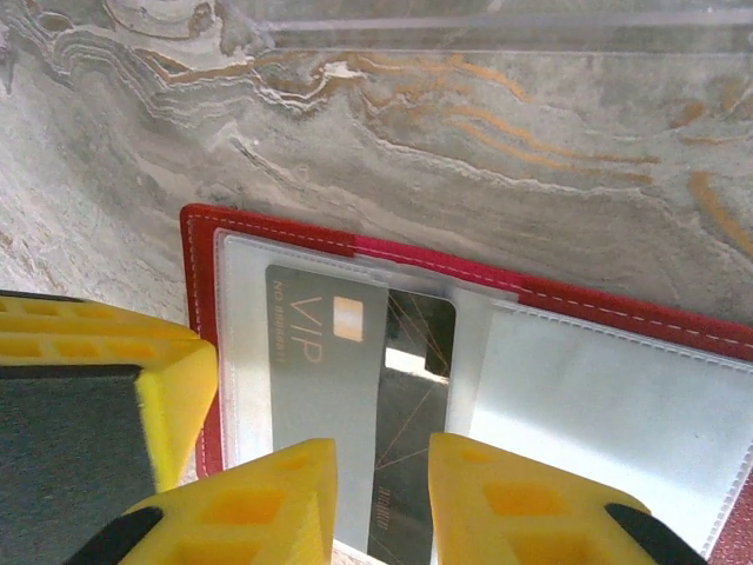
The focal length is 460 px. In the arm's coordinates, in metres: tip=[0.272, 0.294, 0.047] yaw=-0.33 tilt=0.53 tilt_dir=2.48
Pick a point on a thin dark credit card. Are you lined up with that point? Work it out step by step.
Thin dark credit card: at (414, 376)
Where the gripper would land: (431, 400)
Offset right in the picture ≈ -0.005 m
Offset up in the picture ≈ 0.005 m
Picture right, in the arm's axes = (cos(yaw), sin(yaw)) = (cos(-0.33), sin(-0.33)) = (0.946, -0.324)
Picture up, in the arm's axes = (-sin(yaw), cos(yaw)) = (0.324, 0.946)
Move = offset right * picture right + offset up * picture up = -0.005 * (0.946, -0.324) + 0.005 * (0.324, 0.946) = (-0.003, 0.006) m
New position = tip + move = (0.272, 0.294) + (-0.003, 0.006) = (0.269, 0.300) m
Distance to move = sqrt((-0.003)^2 + 0.006^2) = 0.007 m
Lined up (within 0.02 m)? 0.007 < 0.02, so yes
